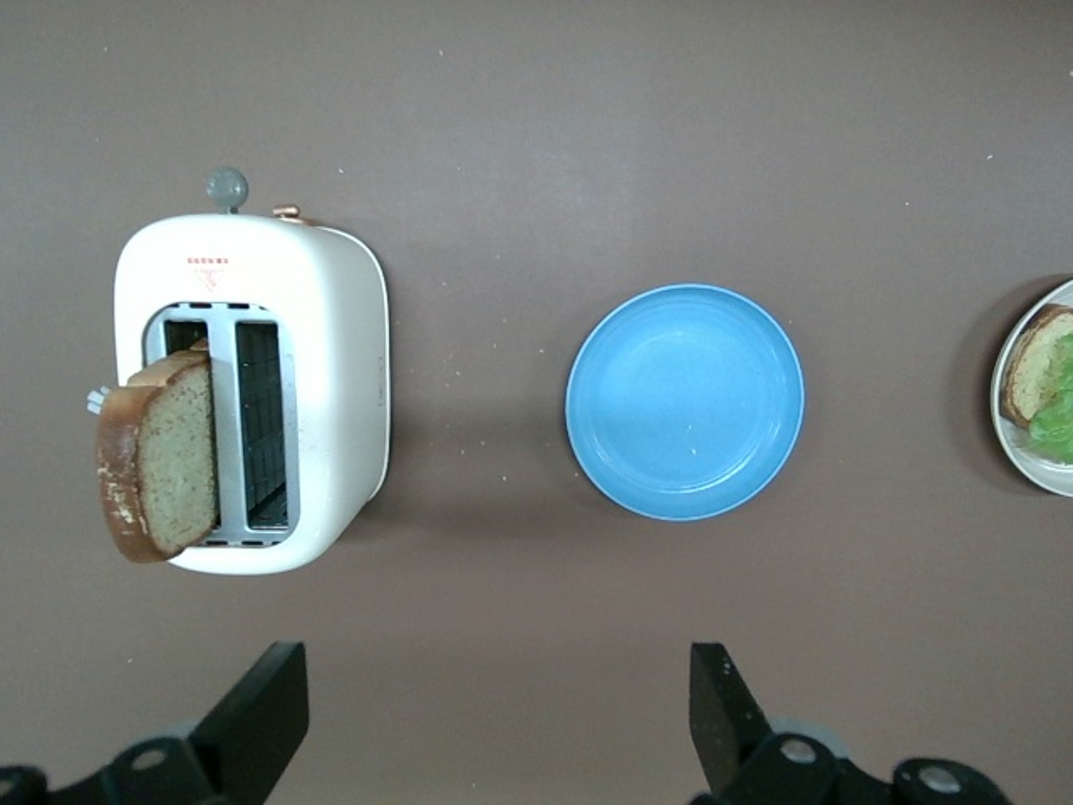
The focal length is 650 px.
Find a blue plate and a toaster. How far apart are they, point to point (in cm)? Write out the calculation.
Blue plate: pixel (688, 384), depth ≈ 55.0 cm
Toaster: pixel (285, 292), depth ≈ 37.7 cm
Gap in the image plane ≈ 27.7 cm
Depth gap = 55.0 - 37.7 = 17.3 cm
Straight-line distance = √(gap in the image plane² + depth gap²) = √(27.7² + 17.3²) = 32.7 cm
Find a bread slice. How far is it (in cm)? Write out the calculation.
Position in the image: (155, 428)
Edges: (150, 363), (161, 559)
Size in pixels = √((161 - 150)² + (559 - 363)²) = 196 px
Real size ≈ 10.6 cm
Depth = focal length × real size / size in pixels = 650 × 10.6 / 196 = 35.2 cm
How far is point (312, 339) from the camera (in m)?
0.39
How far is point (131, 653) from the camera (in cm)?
59.0
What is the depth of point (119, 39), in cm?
49.7
